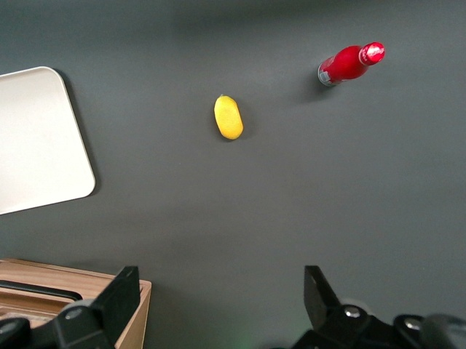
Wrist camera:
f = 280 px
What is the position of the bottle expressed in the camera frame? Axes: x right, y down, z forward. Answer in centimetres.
(17.3, -16.9, 41.7)
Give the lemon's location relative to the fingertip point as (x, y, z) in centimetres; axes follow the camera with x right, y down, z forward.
(-0.4, -15.3, 37.2)
